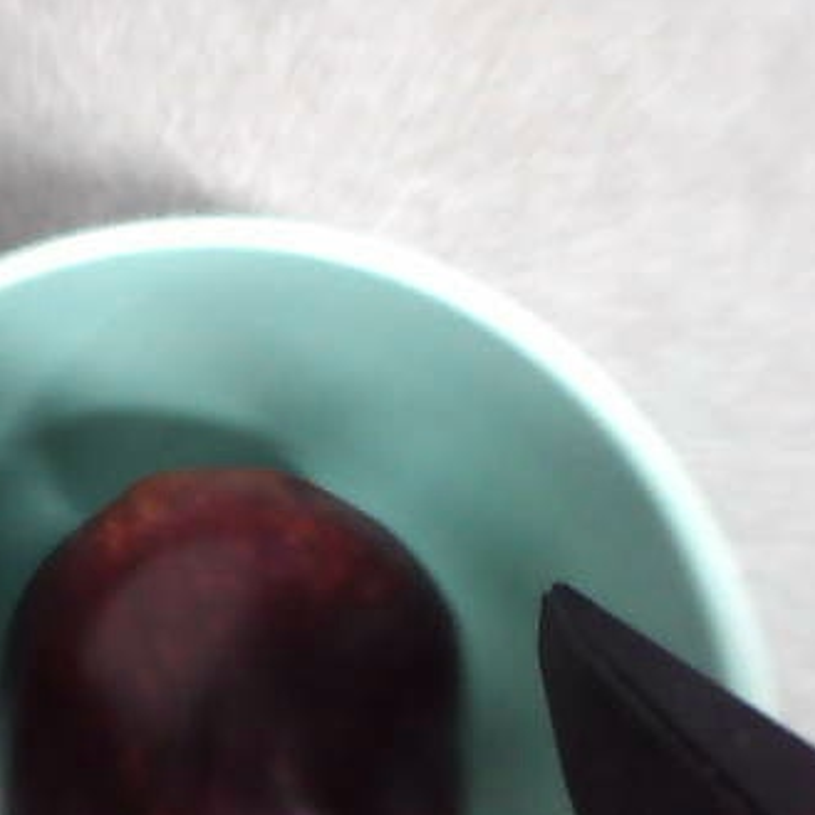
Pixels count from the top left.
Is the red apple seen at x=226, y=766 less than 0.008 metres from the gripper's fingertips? nope
